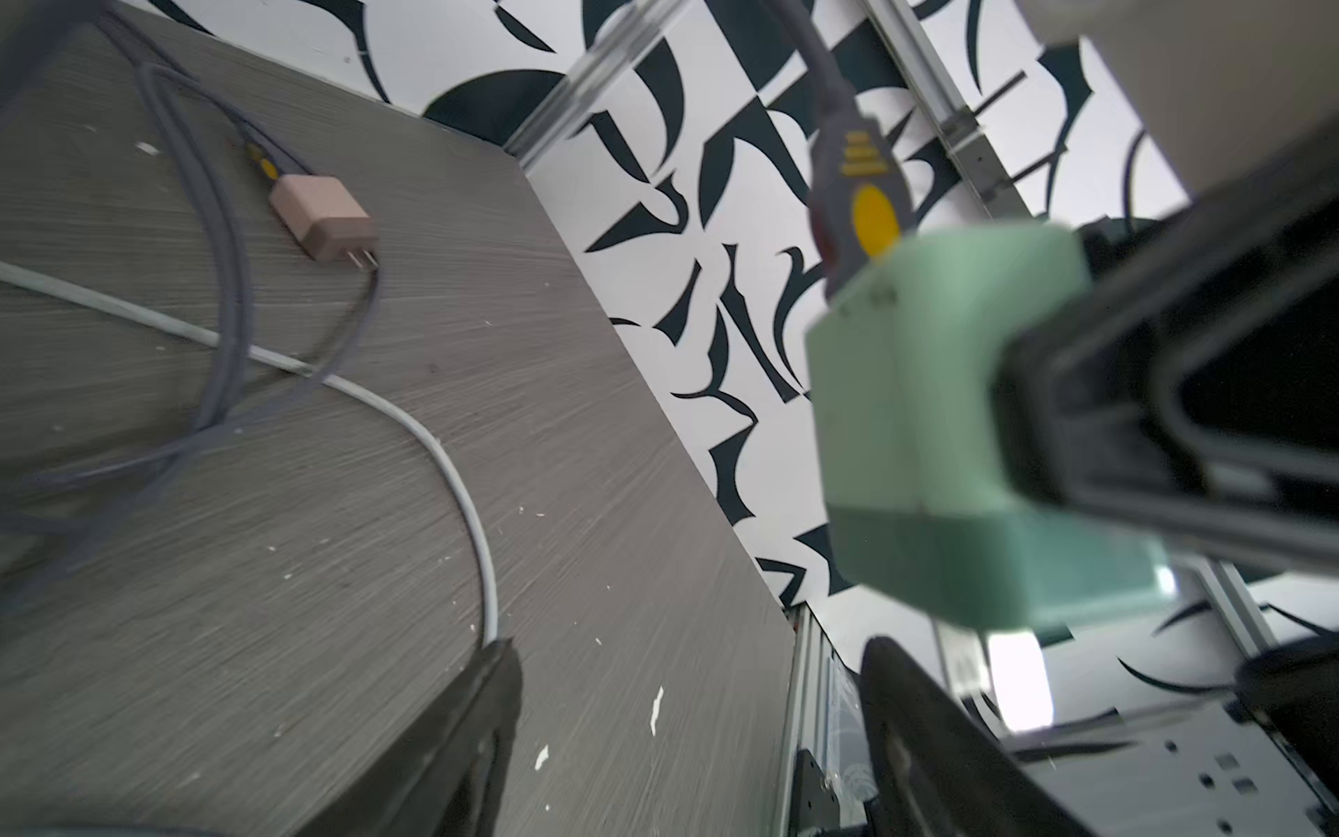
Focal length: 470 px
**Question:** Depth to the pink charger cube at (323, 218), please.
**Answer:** approximately 0.295 metres

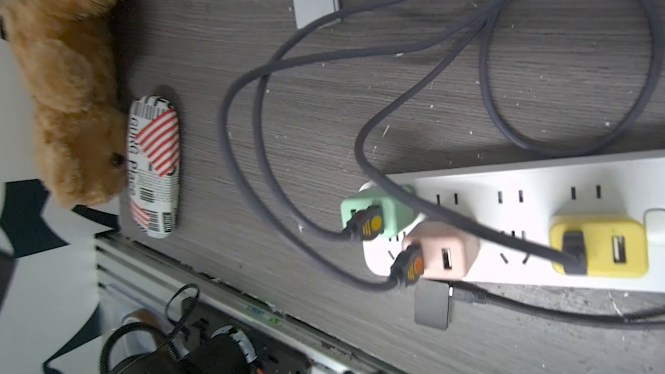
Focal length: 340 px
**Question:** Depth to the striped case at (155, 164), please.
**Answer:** approximately 0.399 metres

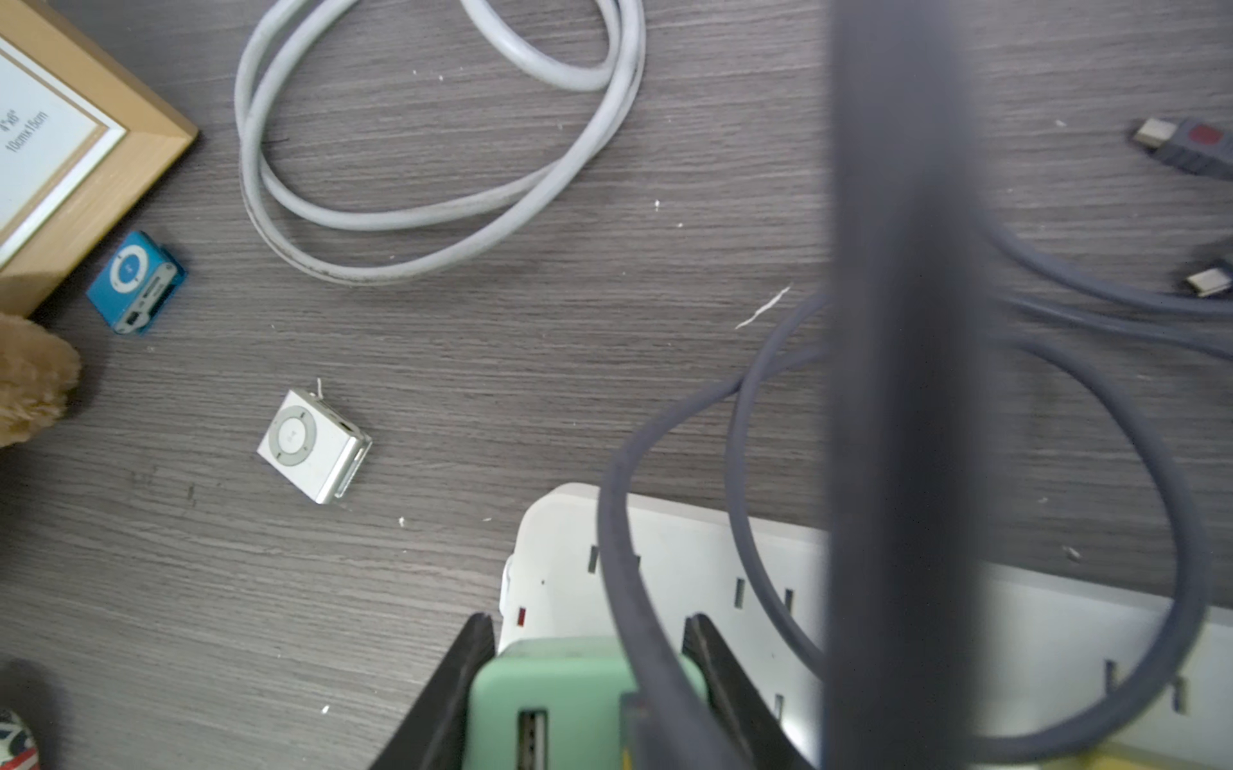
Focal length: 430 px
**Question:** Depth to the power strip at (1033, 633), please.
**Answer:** approximately 0.107 metres

